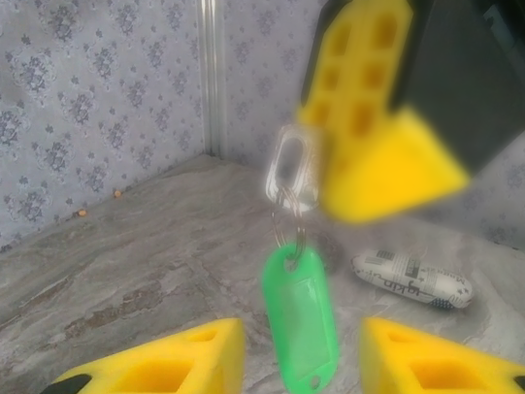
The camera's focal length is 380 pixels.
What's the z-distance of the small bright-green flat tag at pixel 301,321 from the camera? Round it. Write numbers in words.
Eleven centimetres
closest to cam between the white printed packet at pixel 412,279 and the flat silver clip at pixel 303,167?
The flat silver clip
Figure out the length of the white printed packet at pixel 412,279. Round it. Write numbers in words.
Sixteen centimetres
